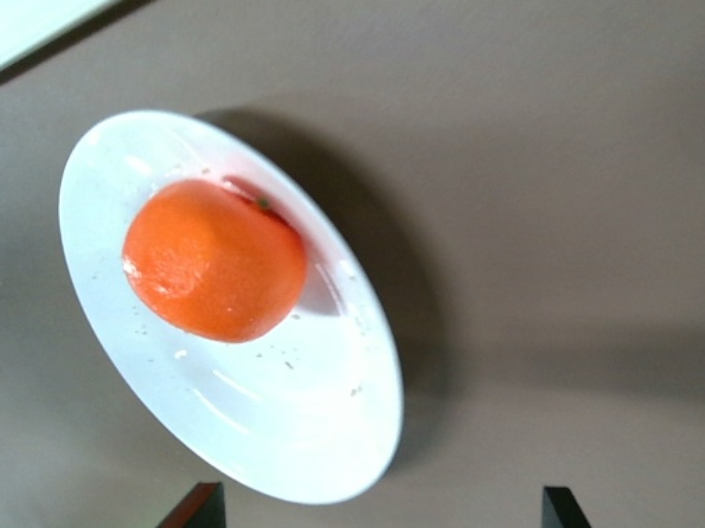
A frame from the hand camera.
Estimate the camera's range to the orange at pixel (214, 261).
approx. 21.1cm
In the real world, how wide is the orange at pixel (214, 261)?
approx. 7.2cm
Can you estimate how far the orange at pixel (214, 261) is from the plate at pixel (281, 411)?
approx. 13.5cm
